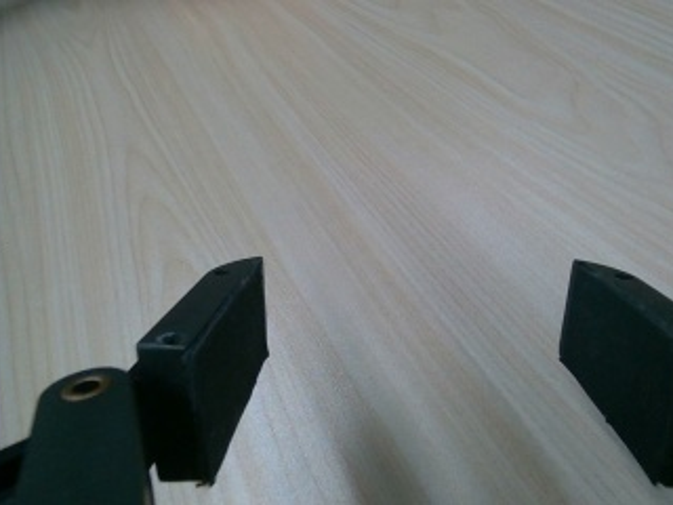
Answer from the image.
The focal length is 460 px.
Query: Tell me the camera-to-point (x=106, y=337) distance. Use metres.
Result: 0.167 m
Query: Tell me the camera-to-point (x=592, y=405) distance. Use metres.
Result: 0.115 m
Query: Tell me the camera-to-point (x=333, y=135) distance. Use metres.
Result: 0.204 m
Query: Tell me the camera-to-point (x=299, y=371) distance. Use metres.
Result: 0.141 m
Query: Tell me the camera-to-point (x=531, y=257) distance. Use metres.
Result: 0.144 m
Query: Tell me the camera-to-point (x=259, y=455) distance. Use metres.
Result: 0.129 m
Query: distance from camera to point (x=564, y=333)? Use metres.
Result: 0.096 m
